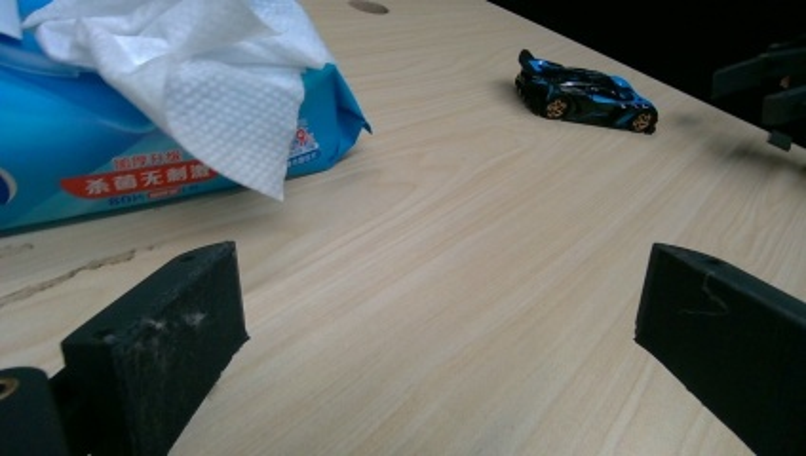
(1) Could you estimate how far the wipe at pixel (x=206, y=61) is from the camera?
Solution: Somewhere near 163 mm.
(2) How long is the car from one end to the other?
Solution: I make the car about 136 mm.
